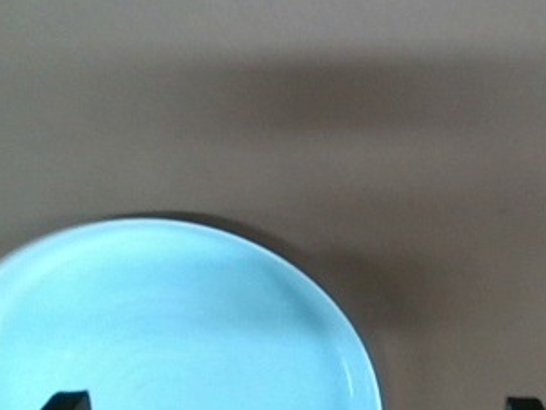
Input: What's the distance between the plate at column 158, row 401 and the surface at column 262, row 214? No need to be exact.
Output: 10 centimeters
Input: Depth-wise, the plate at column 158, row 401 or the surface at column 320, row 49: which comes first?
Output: the surface at column 320, row 49
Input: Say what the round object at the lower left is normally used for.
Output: It looks like a plate, which is normally used for serving food.
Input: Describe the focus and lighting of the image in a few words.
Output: Slightly blurry, with soft shadows.
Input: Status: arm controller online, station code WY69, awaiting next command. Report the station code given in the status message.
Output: WY69
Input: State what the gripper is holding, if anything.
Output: The gripper does not appear to be holding anything.
